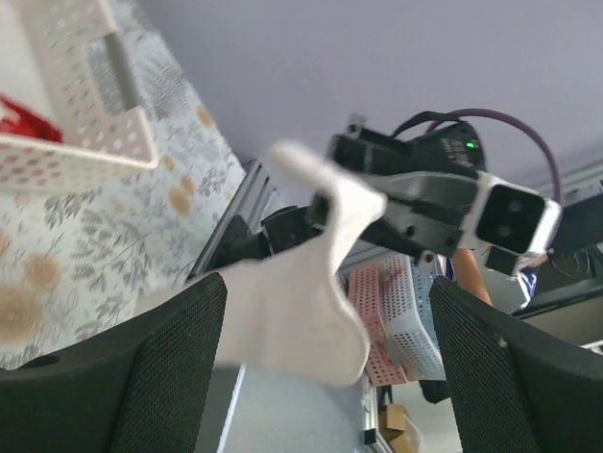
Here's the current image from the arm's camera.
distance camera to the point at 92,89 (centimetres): 40.4
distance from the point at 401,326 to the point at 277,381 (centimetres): 36.8
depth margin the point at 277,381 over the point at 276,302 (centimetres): 42.6
